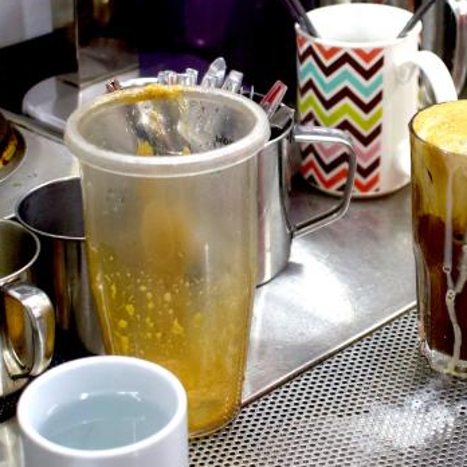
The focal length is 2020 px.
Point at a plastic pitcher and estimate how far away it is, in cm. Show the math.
Pixel: (173, 232)
Edge pixels: (154, 85), (200, 434)
Apparent span = sqrt((200 - 154)**2 + (434 - 85)**2) = 352 px
Real span ~ 20.1 cm
Distance = focal length * real span / apparent span = 2020 * 20.1 / 352 = 115.3 cm
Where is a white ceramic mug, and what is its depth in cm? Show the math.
Pixel: (364, 93)
Edge pixels: (360, 196), (368, 4)
Apparent span = sqrt((368 - 360)**2 + (196 - 4)**2) = 192 px
Real span ~ 13.4 cm
Distance = focal length * real span / apparent span = 2020 * 13.4 / 192 = 141.0 cm
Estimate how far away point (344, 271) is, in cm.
135.2
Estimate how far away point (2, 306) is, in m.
1.166
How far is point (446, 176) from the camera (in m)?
1.196
